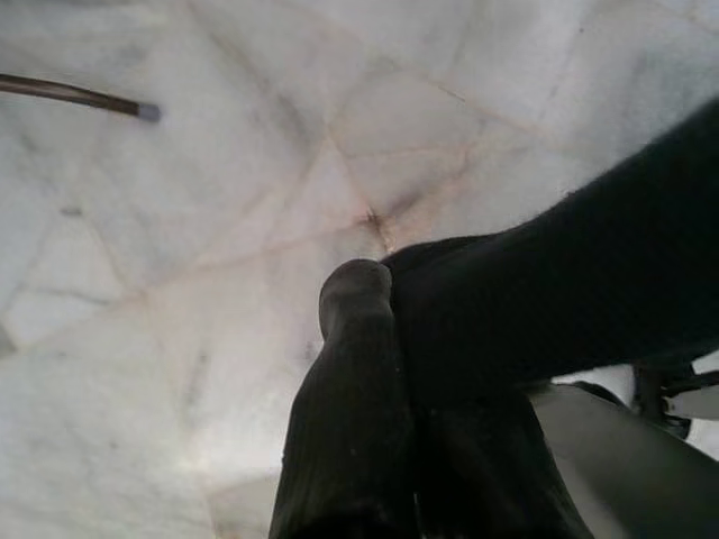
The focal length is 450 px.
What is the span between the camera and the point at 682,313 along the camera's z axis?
72 mm

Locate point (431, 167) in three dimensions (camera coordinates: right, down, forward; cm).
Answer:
(10.2, -14.8, 65.0)

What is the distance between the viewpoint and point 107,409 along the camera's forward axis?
2.194 feet

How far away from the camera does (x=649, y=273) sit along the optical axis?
0.074 meters

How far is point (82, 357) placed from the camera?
674 mm

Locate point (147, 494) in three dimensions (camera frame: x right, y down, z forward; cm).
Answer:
(-32.0, 33.7, 66.1)

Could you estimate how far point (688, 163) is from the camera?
0.071 m

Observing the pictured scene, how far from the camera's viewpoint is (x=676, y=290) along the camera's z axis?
0.072 m

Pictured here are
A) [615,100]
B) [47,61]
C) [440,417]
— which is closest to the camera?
[440,417]

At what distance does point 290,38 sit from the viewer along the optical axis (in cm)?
66.9

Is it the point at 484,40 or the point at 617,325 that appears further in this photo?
the point at 484,40

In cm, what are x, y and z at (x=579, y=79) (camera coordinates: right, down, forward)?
(31.8, -27.9, 64.8)

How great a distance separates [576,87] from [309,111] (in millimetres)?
393

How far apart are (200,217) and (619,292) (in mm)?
663

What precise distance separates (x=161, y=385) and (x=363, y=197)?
41.3 cm

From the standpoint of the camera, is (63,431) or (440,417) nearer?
(440,417)

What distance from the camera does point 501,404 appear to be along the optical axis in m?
0.063

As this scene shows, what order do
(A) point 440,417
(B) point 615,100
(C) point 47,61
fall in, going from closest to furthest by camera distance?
1. (A) point 440,417
2. (B) point 615,100
3. (C) point 47,61

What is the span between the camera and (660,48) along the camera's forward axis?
64.5cm

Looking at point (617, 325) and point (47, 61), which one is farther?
point (47, 61)

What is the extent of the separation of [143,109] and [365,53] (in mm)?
351

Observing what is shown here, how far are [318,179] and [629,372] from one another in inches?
20.69

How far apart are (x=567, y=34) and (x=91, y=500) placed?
3.262 feet
